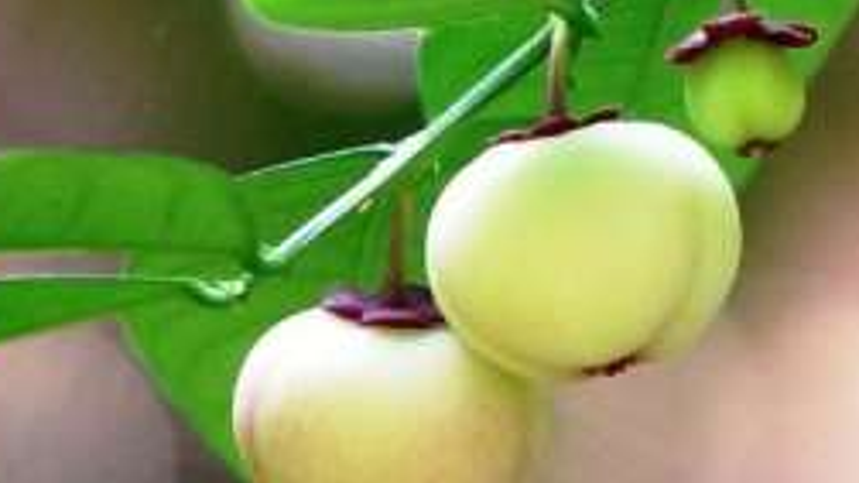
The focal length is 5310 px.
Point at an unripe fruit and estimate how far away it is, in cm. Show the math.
Pixel: (586, 248)
Edges: (429, 279), (740, 217)
Span in pixels = sqrt((740 - 429)^2 + (279 - 217)^2) = 317 px
Real span: about 1.5 cm
Distance from the camera = focal length * real span / span in pixels = 5310 * 1.5 / 317 = 25.1 cm
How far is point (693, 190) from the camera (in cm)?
25.6
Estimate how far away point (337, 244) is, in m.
0.280
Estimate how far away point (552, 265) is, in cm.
25.4
